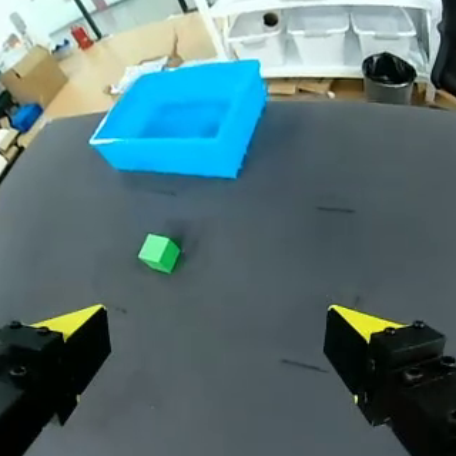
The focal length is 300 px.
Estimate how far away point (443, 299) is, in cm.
21.2
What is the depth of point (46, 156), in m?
0.58
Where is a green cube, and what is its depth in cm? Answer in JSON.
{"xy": [158, 252], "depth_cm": 30.7}
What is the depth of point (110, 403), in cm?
25.3
